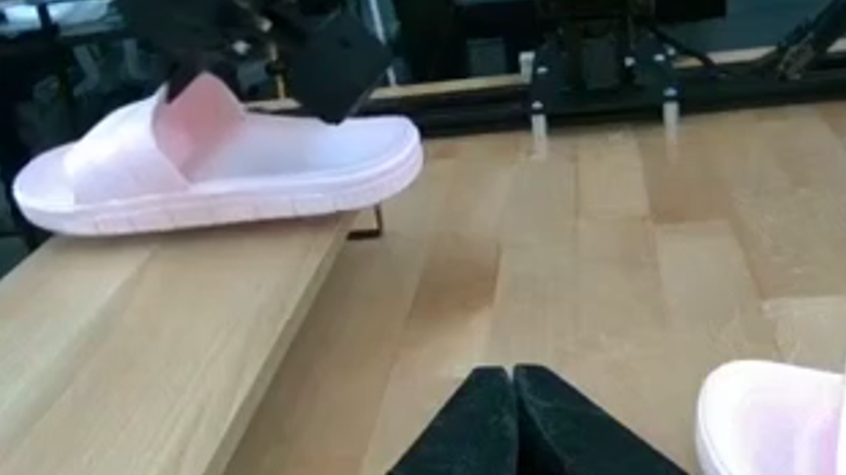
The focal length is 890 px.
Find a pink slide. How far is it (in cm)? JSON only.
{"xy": [184, 162], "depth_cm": 52.2}
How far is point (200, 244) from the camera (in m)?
0.53
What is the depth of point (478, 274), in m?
0.56
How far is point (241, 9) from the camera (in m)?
0.40
